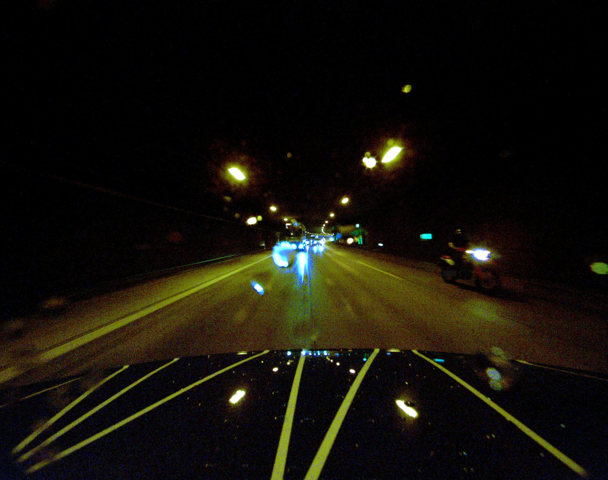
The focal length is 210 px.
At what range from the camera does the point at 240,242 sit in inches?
945

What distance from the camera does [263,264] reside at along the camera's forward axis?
15.2 metres

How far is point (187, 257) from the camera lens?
1341 cm

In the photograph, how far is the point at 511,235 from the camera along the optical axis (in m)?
8.90

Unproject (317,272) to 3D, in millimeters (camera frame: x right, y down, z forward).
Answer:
(611, 1542, 11012)

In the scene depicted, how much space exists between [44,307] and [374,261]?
15436 millimetres

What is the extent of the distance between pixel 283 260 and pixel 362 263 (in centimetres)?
653

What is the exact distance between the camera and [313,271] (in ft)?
36.4

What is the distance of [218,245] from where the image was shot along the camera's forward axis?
18352 millimetres

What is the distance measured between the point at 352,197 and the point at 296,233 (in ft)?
49.6

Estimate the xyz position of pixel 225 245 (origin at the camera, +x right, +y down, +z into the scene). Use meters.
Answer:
(-7.40, 0.32, 19.86)

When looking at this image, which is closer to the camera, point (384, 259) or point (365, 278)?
point (365, 278)

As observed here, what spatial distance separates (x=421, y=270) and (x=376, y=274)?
2.07 meters

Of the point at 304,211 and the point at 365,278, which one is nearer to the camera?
the point at 365,278

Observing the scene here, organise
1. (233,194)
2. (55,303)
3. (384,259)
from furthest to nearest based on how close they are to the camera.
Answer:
(384,259), (233,194), (55,303)

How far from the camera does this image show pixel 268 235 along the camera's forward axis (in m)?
40.8

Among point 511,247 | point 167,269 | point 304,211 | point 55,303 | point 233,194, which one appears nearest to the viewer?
point 55,303

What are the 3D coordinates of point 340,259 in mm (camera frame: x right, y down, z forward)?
(3013, 1410, 17975)

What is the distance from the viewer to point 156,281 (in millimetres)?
9162

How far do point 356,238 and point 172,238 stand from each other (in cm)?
3118

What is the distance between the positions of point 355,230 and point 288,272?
96.1 ft

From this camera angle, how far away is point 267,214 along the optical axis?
83.9ft
